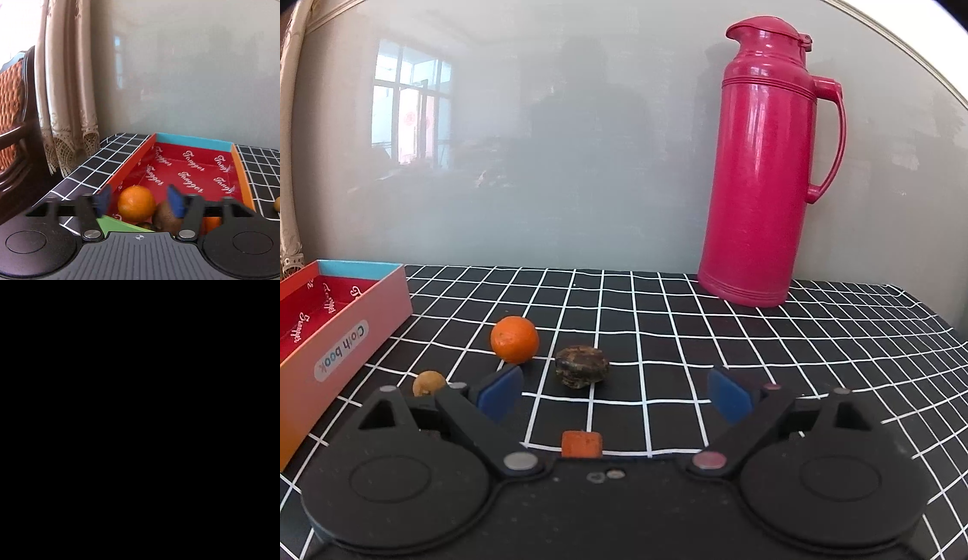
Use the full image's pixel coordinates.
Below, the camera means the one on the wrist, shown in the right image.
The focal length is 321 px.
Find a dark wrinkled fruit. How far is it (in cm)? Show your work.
Pixel: (581, 366)
Edges: (556, 374), (604, 356)
Size in pixels = sqrt((604 - 556)^2 + (374 - 356)^2) = 51 px
True size: about 3.8 cm
Distance from the camera = focal length * true size / size in pixels = 321 * 3.8 / 51 = 23.9 cm
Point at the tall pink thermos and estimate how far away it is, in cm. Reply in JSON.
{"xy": [762, 172], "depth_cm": 32.9}
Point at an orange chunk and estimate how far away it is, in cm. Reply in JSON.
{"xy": [580, 443], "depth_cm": 15.6}
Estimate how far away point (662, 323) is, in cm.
33.3
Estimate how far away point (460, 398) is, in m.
0.08
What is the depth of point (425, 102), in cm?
37.1
